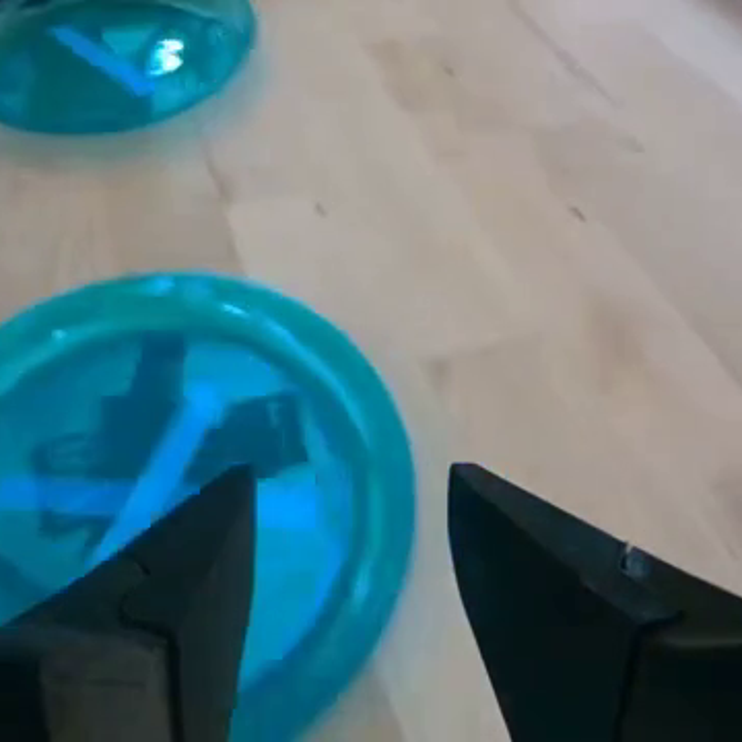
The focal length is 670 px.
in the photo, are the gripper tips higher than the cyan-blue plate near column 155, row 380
No
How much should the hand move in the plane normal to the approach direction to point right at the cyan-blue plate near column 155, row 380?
55 mm left; 24 mm down
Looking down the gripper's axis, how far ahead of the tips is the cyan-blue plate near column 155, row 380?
About 114 mm
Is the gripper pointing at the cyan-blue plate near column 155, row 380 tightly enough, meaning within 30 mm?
No
